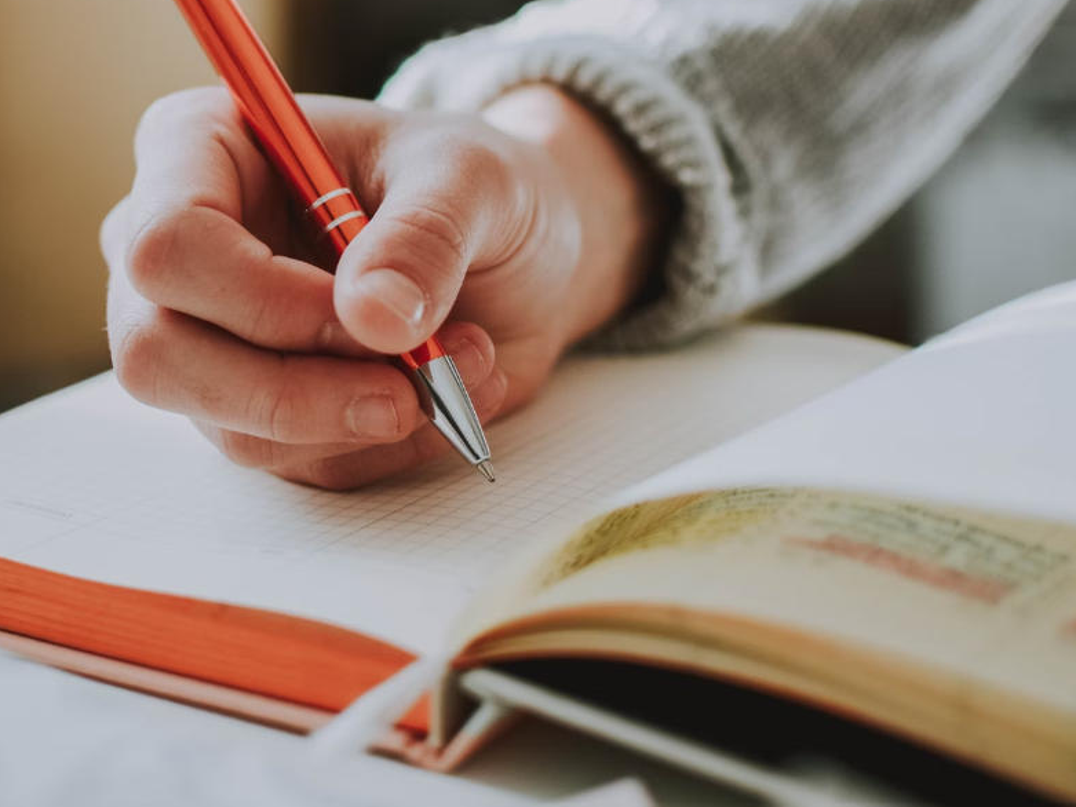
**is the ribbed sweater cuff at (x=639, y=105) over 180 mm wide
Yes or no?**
no

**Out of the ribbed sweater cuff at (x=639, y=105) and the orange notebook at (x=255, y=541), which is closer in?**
the orange notebook

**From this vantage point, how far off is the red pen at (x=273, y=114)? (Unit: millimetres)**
490 mm

